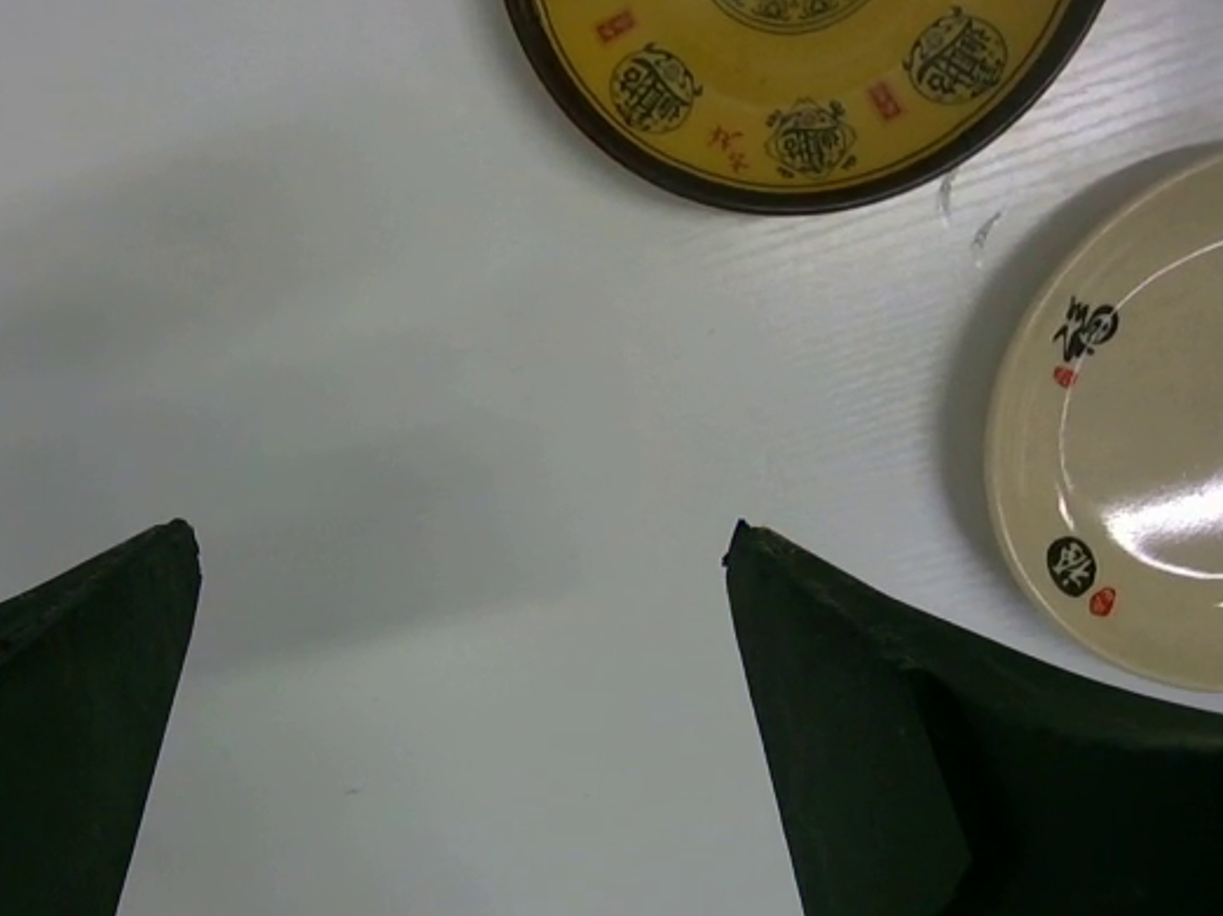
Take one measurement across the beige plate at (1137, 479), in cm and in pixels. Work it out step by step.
True span ≈ 12.5 cm
Opposite edges: (1112, 216), (1112, 661)
Span in the image = 661 − 216 = 445 px
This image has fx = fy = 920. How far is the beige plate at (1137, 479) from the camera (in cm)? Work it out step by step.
Distance = focal length × true span ÷ span in the image = 920 × 12.5 ÷ 445 = 25.8 cm
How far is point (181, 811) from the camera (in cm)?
31.2
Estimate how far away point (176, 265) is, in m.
0.265
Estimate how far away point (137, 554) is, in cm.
13.0
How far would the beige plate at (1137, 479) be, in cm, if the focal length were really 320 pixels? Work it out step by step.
Distance = focal length × true span ÷ span in the image = 320 × 12.5 ÷ 445 = 9.0 cm
